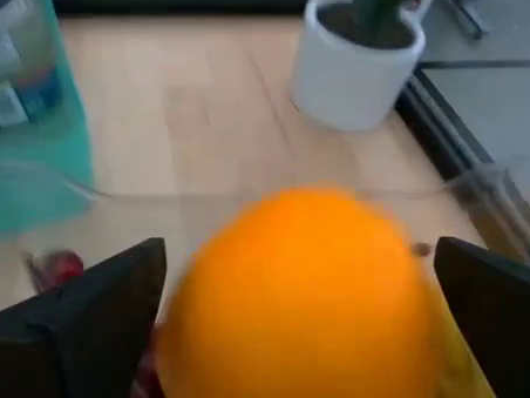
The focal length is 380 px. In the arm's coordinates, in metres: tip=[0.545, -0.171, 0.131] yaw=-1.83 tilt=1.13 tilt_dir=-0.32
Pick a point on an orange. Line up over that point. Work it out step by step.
Orange: pixel (296, 292)
Where the gripper would land: (301, 253)
Gap right in the picture ≈ -0.004 m
Gap up in the picture ≈ -0.019 m
Picture right, in the arm's axes = (cos(yaw), sin(yaw)) = (cos(-1.83), sin(-1.83)) = (-0.256, -0.967)
Picture up, in the arm's axes = (-sin(yaw), cos(yaw)) = (0.967, -0.256)
Move = gap right * picture right + gap up * picture up = -0.004 * (-0.256, -0.967) + (-0.019) * (0.967, -0.256) = (-0.017, 0.009) m
New position = tip + move = (0.545, -0.171) + (-0.017, 0.009) = (0.528, -0.162) m
Distance to move = sqrt((-0.017)^2 + 0.009^2) = 0.019 m
Already lined up (within 0.02 m)? 0.019 < 0.02, so yes
